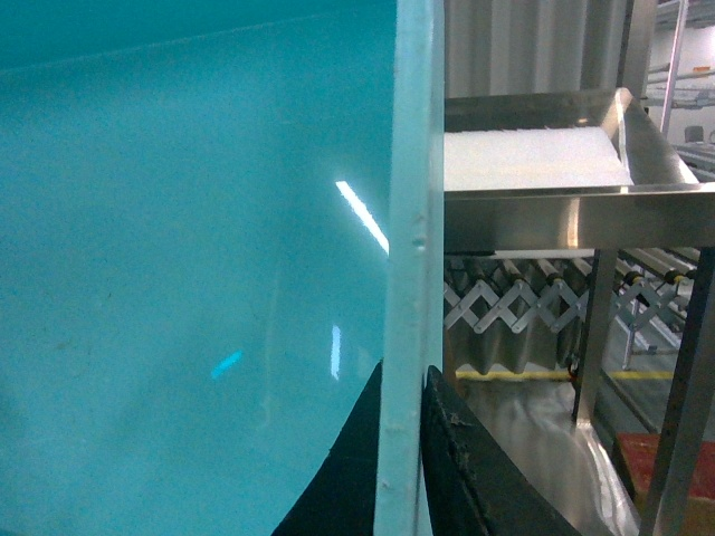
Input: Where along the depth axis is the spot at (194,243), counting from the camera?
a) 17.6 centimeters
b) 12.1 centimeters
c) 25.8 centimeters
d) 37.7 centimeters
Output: a
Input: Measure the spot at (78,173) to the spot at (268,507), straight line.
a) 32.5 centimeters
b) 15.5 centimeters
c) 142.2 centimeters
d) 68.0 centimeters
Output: b
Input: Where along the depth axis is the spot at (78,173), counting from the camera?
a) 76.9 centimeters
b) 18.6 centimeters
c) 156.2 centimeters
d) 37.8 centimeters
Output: b
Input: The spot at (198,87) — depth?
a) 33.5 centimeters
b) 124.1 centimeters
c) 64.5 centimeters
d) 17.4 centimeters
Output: d
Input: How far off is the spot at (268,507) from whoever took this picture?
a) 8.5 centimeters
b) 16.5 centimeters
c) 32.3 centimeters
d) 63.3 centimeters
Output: b
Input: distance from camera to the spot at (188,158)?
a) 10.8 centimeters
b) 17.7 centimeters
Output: b
